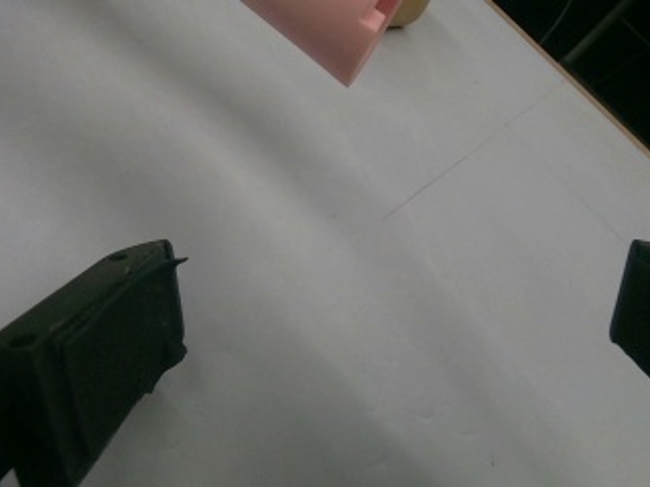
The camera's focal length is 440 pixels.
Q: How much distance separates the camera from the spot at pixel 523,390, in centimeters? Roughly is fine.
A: About 14 cm
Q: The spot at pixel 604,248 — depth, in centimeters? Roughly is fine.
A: About 22 cm
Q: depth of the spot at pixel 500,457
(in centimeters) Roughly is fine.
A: About 13 cm
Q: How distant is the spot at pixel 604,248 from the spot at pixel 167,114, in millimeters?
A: About 214 mm
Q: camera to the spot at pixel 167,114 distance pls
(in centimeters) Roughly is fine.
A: About 14 cm
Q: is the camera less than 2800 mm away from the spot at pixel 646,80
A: Yep
